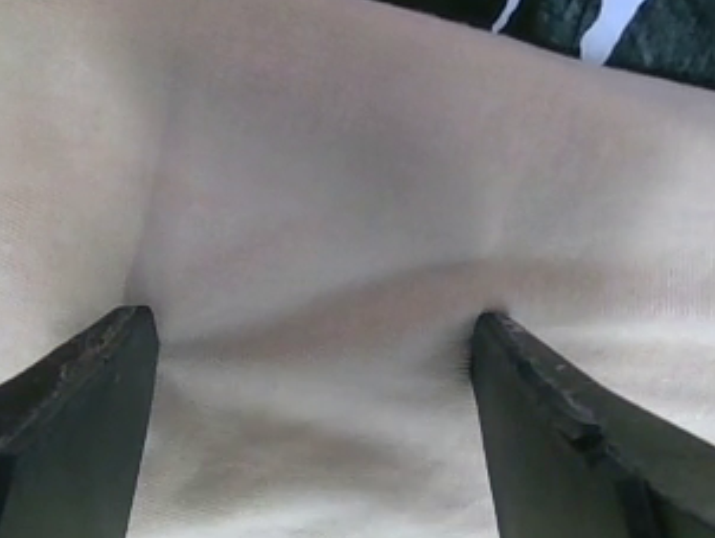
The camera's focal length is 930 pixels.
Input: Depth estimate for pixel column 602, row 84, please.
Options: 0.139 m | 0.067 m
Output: 0.139 m
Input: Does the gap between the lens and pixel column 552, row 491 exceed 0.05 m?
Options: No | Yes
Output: Yes
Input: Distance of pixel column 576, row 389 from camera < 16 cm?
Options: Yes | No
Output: Yes
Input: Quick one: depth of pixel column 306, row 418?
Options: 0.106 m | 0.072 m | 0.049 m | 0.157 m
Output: 0.157 m
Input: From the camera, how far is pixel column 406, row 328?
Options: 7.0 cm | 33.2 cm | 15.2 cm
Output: 15.2 cm
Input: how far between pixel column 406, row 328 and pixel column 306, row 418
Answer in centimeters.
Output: 2.3 cm
